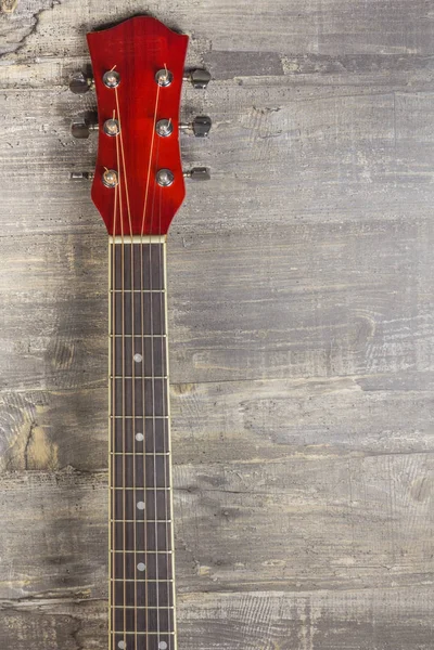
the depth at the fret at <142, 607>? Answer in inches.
Roughly 27.0 inches.
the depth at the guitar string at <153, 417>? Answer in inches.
Roughly 26.8 inches.
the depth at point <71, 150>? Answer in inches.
Roughly 28.9 inches.
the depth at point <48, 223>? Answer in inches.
Roughly 29.1 inches.
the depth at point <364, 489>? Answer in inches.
Roughly 29.4 inches.
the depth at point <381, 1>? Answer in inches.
Roughly 28.6 inches.
